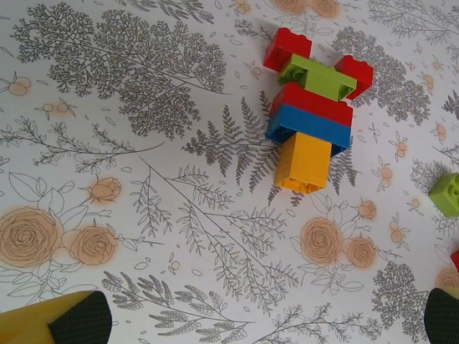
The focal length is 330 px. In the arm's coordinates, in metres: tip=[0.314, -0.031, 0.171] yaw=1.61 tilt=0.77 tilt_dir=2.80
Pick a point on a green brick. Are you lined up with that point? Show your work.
Green brick: at (454, 194)
Going straight down, the gripper lands at: (191, 283)
Error right in the picture: about 0.244 m
Error up in the picture: about 0.076 m
Picture right, in the arm's axes = (cos(yaw), sin(yaw)) = (cos(1.61), sin(1.61)) = (-0.039, 0.999)
Picture up, in the arm's axes = (-sin(yaw), cos(yaw)) = (-0.999, -0.039)
Move = error right * picture right + error up * picture up = 0.244 * (-0.039, 0.999) + 0.076 * (-0.999, -0.039) = (-0.085, 0.241) m
Target = tip + move = (0.314, -0.031) + (-0.085, 0.241) = (0.229, 0.210) m
Length of the move = sqrt((-0.085)^2 + 0.241^2) = 0.256 m
Lined up (within 0.02 m)? 0.256 >= 0.02, so no
